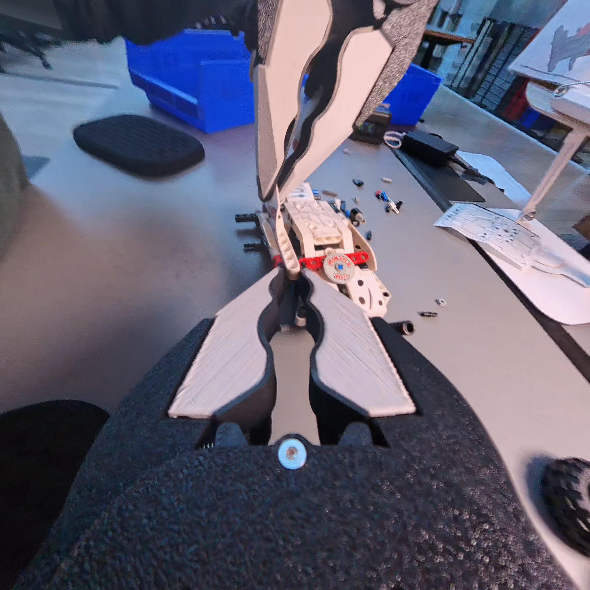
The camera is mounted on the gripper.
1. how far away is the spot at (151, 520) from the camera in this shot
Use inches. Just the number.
1.7
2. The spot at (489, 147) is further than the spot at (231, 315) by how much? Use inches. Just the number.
109.2
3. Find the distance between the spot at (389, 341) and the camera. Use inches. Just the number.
3.4
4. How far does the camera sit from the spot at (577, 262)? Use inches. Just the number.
14.0
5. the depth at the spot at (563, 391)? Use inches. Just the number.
9.1
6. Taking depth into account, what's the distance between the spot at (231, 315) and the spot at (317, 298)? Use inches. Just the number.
1.5
